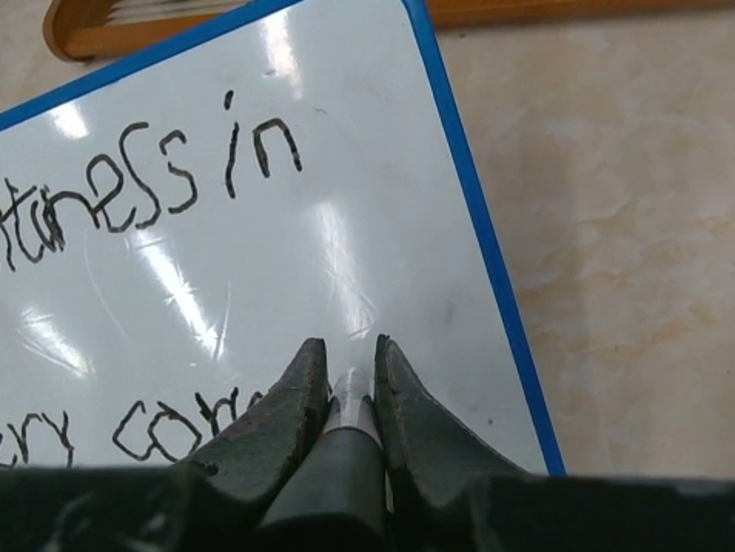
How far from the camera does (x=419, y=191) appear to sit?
0.617 feet

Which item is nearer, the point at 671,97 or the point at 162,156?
the point at 162,156

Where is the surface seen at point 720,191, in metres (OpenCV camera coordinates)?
(0.155, -0.037, 0.262)

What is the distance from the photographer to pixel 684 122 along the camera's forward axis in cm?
28.0

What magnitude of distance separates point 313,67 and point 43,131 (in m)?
0.104

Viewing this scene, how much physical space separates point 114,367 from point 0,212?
7.3cm

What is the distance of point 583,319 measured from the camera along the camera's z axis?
26.4 cm

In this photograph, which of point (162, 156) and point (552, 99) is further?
point (552, 99)

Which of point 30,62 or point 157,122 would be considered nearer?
point 157,122

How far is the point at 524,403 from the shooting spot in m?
0.199

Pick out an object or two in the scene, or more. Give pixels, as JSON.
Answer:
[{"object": "single dark marker", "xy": [328, 489]}]

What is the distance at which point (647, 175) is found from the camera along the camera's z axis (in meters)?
0.277

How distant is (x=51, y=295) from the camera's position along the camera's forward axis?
0.234 m

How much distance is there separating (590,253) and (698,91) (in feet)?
0.314

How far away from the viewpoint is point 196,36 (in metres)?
0.195

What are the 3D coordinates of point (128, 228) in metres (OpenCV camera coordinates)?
(-0.086, -0.017, 0.216)

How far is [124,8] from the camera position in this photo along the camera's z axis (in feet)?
1.595
